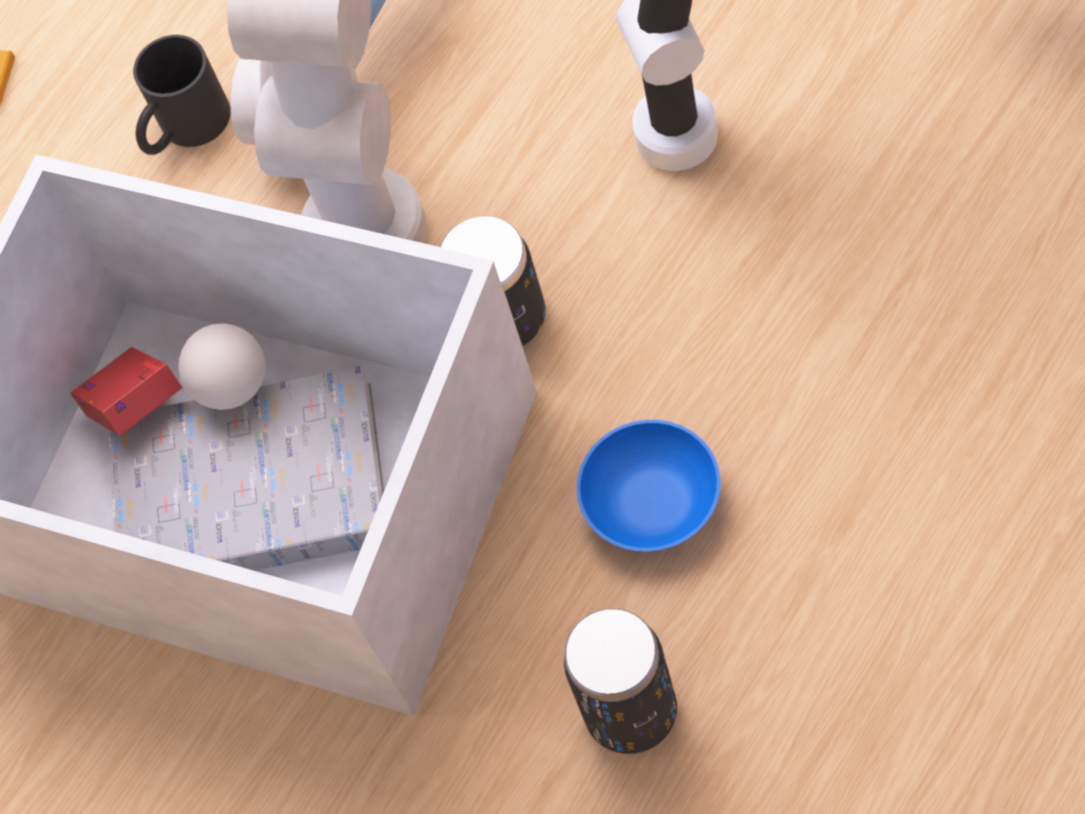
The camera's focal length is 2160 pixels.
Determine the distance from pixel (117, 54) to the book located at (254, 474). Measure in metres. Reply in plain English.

Pixel (117, 54) and the book located at (254, 474) are 0.50 m apart.

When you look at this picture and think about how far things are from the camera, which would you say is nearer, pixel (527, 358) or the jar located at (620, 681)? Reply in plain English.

Of pixel (527, 358) and the jar located at (620, 681), the lower depth value goes to the jar located at (620, 681).

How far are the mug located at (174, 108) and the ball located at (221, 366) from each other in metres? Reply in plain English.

Taking depth into account, the mug located at (174, 108) and the ball located at (221, 366) are 0.30 m apart.

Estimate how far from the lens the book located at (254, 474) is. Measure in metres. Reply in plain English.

The book located at (254, 474) is at a depth of 1.80 m.

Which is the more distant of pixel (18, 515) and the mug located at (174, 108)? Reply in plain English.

When pixel (18, 515) and the mug located at (174, 108) are compared by camera distance, the farther is the mug located at (174, 108).

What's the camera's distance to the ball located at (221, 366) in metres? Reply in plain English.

The scene depth at the ball located at (221, 366) is 1.77 m.

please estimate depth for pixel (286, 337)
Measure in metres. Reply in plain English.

As far as I can tell, pixel (286, 337) is 1.88 m from the camera.

